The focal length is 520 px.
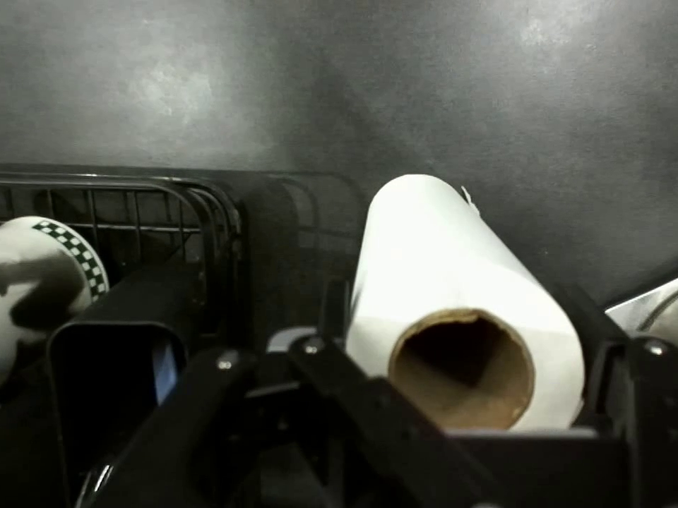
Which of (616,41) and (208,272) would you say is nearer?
(208,272)

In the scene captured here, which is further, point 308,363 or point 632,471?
point 308,363

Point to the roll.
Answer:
(435, 254)

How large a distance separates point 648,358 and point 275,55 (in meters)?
0.277

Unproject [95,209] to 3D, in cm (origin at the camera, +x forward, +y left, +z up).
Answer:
(32.3, 14.9, 2.7)

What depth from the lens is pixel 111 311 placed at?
221mm

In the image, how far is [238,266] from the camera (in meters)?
0.319

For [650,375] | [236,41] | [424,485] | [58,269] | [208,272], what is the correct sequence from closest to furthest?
[424,485], [650,375], [208,272], [58,269], [236,41]

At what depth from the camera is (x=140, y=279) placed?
0.271 m

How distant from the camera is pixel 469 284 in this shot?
13.5 centimetres

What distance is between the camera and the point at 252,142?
1.112ft

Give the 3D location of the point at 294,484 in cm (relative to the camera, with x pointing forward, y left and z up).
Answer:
(38.1, 3.3, -16.9)

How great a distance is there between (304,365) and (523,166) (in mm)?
252

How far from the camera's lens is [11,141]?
1.192ft

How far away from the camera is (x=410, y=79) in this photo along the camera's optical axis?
0.314 m

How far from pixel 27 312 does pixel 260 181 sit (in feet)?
0.500

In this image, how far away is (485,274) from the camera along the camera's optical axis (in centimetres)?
13.8

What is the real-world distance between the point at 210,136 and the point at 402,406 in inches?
11.28
